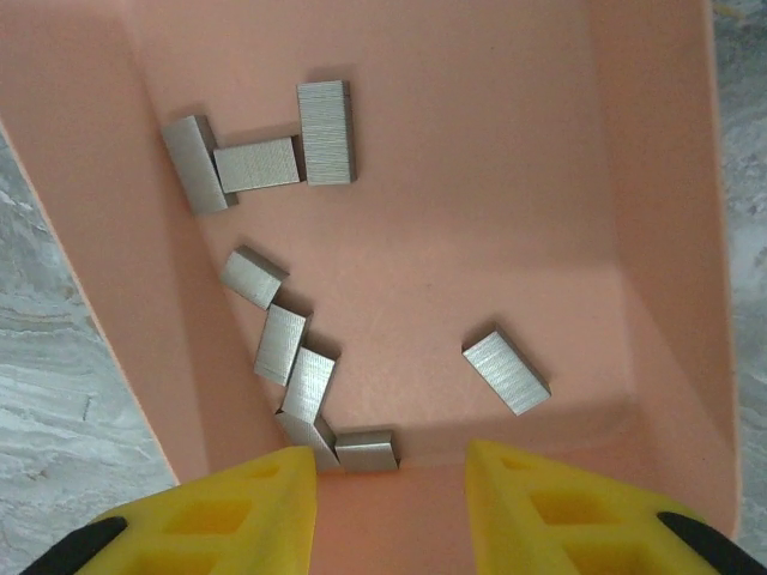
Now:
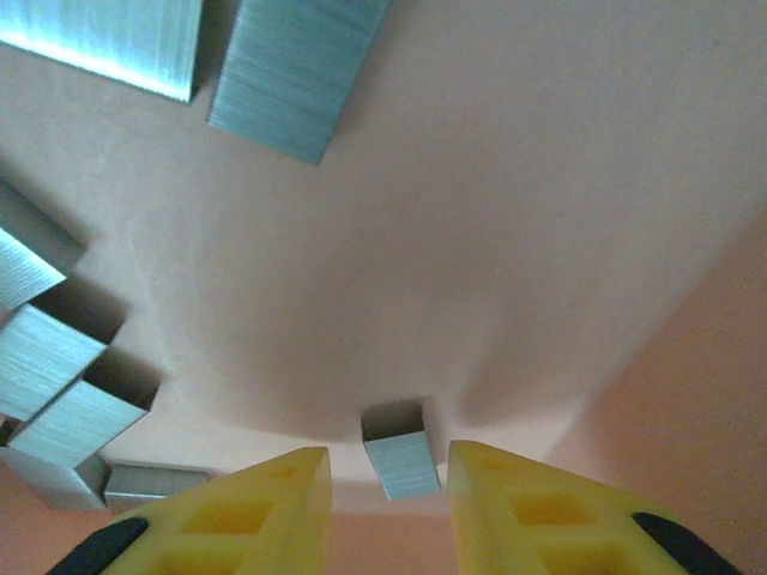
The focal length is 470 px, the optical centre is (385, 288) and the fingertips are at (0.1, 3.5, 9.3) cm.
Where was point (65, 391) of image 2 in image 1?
[296, 357]
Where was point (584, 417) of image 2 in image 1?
[626, 279]
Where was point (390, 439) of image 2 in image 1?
[479, 342]
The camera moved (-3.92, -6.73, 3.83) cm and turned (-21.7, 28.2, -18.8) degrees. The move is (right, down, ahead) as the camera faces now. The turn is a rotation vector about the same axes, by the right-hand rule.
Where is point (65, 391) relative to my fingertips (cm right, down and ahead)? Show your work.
Match in image 1: (296, 357)
Lens distortion: small
With the camera's turn undone = (296, 357) rotated by (21.7, -28.2, 18.8) degrees = (8, 79)
Disparity in y = 79 - 391 = -312 px
Pixels from centre = 79 - 288 = -209 px
Depth = (focal length · move down - pixels from centre · move ahead) / disparity = (470 · (-6.73) - (-209) · 3.83) / (-312) = (-3163.1 - (-800.47)) / (-312) = -2362.63 / (-312) = 7.6 cm
Right of the camera = (x - centre x) · depth / focal length = (65 - 385) · 7.6 / 470 = -5.2 cm
Down from the camera = (y - centre y) · depth / focal length = (391 - 288) · 7.6 / 470 = 1.7 cm
Offset = (right, down, depth) - fingertips = (-5.2, 1.7, 7.6) - (0.1, 3.5, 9.3) = (-5.3, -1.8, -1.7) cm
Between the fingers? no
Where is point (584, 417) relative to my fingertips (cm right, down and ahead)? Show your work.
Match in image 1: (626, 279)
Lens distortion: small
With the camera's turn undone = (626, 279) rotated by (21.7, -28.2, 18.8) degrees = (403, 142)
Disparity in y = 142 - 417 = -275 px
Pixels from centre = 142 - 288 = -146 px
Depth = (focal length · move down - pixels from centre · move ahead) / disparity = (470 · (-6.73) - (-146) · 3.83) / (-275) = (-3163.1 - (-559.18)) / (-275) = -2603.92 / (-275) = 9.5 cm
Right of the camera = (x - centre x) · depth / focal length = (584 - 385) · 9.5 / 470 = 4.0 cm
Down from the camera = (y - centre y) · depth / focal length = (417 - 288) · 9.5 / 470 = 2.6 cm
Offset = (right, down, depth) - fingertips = (4.0, 2.6, 9.5) - (0.1, 3.5, 9.3) = (3.9, -0.9, 0.2) cm
Between the fingers? maybe
